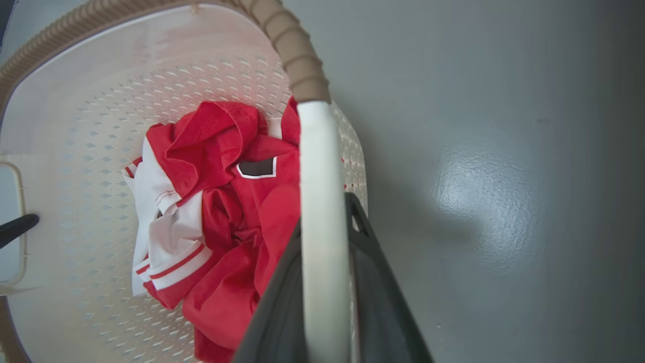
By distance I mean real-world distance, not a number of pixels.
how far between point (198,68) and point (232,78)
=> Roughly 2.0 cm.
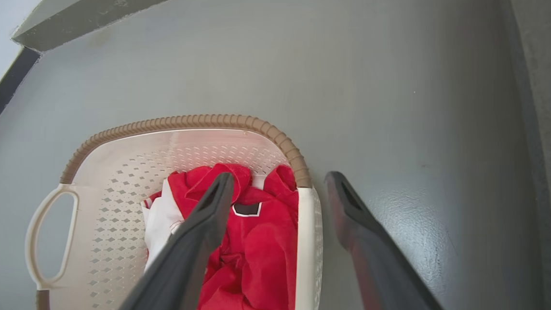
how far between point (60,286) and point (92,212)
=> Roughly 7.7 cm.
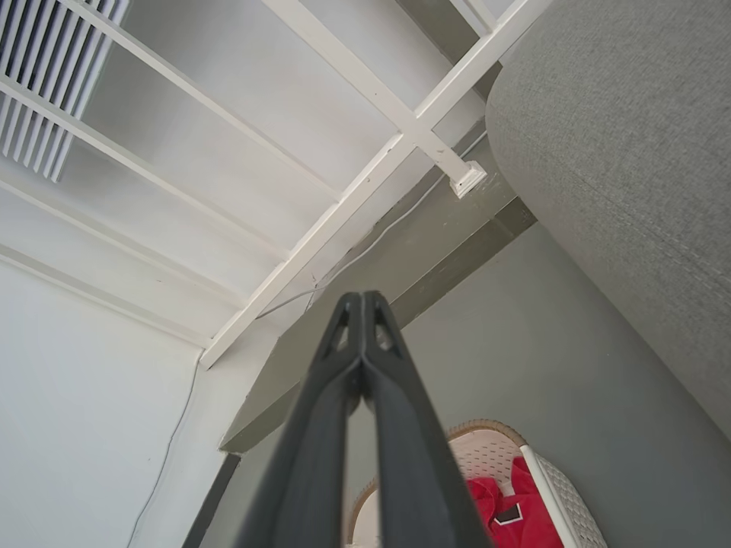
how far between point (152,298) and point (636,86)
=> Roughly 102.8 cm.
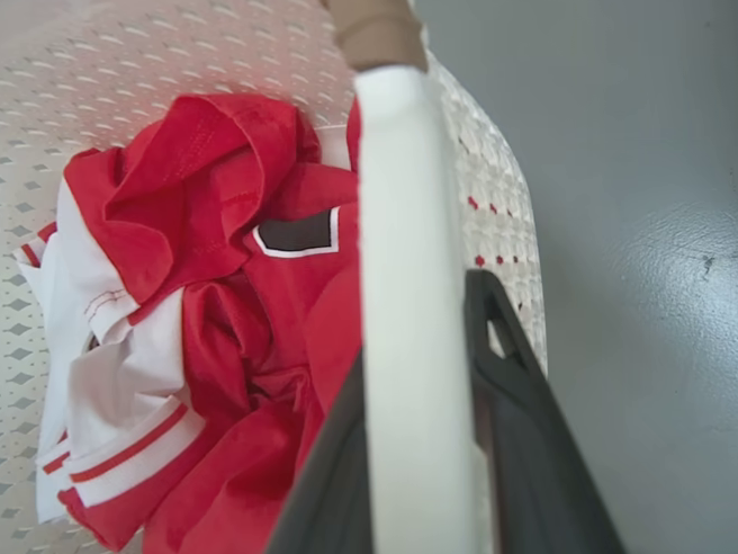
how far between point (153,278) and point (9,45)
=> Roughly 9.0 cm.
